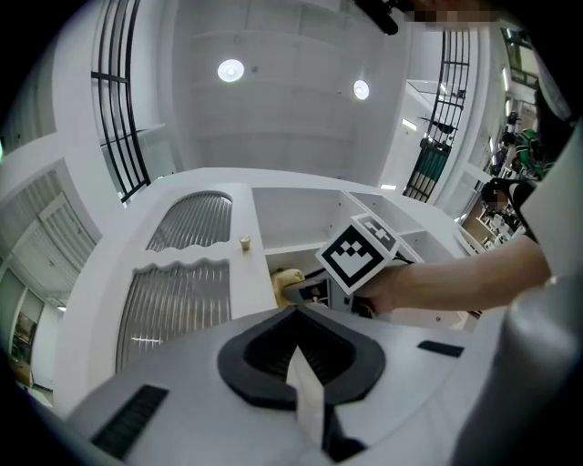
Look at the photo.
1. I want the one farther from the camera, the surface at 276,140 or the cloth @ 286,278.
surface at 276,140
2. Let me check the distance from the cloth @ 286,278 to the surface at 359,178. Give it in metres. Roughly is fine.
4.6
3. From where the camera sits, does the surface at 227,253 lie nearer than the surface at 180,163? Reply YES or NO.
YES.
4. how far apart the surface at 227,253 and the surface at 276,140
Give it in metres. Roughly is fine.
3.5
